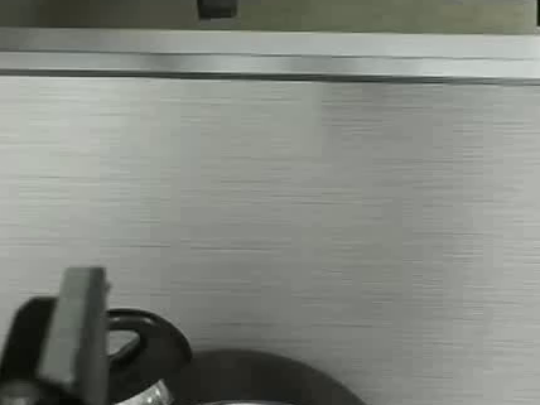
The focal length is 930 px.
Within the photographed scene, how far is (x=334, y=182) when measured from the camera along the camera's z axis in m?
0.612

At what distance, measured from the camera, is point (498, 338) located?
64.7 centimetres

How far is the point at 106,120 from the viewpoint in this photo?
0.591 m

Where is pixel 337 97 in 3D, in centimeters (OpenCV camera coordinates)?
(4.2, -6.7, 59.9)

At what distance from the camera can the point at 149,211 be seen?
607 millimetres

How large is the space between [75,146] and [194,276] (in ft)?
0.388

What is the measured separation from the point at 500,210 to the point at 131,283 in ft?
0.815

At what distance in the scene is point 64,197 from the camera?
0.600 metres

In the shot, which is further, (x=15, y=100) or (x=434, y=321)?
(x=434, y=321)

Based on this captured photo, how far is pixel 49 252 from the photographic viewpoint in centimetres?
60.8

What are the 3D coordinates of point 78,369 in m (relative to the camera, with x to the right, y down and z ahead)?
(-0.026, 0.023, 0.125)

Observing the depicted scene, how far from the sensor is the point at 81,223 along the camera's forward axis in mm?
605

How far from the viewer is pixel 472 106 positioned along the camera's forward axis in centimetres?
60.7

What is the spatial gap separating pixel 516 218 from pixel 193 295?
0.720 ft

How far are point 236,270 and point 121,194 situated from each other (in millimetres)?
92
